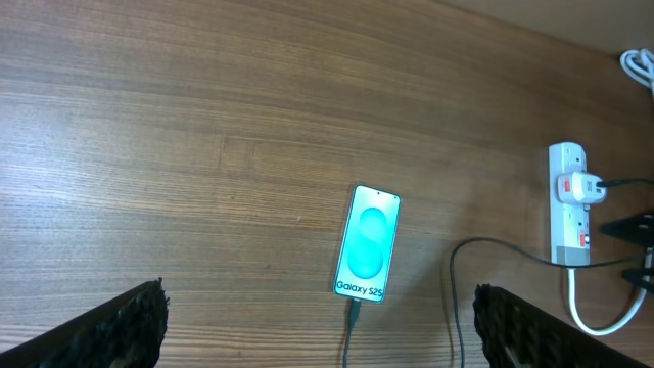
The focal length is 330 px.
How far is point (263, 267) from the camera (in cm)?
40.3
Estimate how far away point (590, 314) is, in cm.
54.5
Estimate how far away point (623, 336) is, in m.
0.560
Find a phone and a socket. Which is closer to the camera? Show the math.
Phone: at (371, 225), depth ≈ 44.5 cm
Socket: at (568, 215), depth ≈ 53.1 cm
Compare the depths: 44.5 < 53.1
Closer: phone
